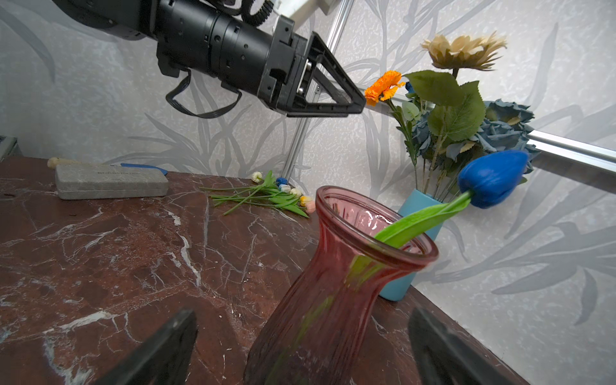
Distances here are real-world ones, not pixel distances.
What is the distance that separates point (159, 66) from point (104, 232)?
0.883 feet

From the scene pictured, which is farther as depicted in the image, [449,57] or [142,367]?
[449,57]

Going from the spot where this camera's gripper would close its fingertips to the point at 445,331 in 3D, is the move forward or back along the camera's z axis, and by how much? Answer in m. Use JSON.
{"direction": "back", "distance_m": 0.019}

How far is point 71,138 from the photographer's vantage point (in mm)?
505

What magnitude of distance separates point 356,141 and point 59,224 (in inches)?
28.28

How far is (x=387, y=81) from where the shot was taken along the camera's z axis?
0.406 metres

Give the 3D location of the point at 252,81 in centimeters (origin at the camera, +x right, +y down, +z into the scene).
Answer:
(-4.7, -10.4, 21.5)

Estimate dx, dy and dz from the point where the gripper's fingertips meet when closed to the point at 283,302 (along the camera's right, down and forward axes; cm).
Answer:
(-1.4, 4.6, 11.3)

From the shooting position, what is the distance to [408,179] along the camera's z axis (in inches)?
24.26

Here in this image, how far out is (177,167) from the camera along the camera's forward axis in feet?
2.226

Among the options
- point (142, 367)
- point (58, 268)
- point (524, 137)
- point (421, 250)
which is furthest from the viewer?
point (524, 137)

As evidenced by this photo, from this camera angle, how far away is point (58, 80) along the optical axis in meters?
0.456

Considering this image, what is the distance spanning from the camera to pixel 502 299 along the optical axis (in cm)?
46.9

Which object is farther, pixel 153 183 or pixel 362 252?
pixel 153 183

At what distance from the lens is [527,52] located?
1.503 feet

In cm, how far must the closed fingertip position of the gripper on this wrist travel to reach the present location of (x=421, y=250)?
12.4

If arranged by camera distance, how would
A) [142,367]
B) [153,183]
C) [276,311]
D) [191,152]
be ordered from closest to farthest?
[142,367] → [276,311] → [153,183] → [191,152]

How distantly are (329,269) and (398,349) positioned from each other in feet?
0.991

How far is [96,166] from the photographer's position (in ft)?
1.361

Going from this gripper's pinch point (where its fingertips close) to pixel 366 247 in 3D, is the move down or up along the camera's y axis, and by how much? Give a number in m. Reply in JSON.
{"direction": "up", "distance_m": 0.020}

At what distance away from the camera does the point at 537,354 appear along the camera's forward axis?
429 millimetres

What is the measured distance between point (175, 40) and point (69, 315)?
0.284 meters

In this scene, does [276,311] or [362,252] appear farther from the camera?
[276,311]

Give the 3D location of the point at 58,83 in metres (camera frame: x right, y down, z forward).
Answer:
(-0.510, -0.221, 0.459)

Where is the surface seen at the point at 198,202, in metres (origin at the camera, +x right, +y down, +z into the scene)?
(-0.238, 0.018, 0.509)

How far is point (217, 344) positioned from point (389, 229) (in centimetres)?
23.9

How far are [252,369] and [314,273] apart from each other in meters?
0.126
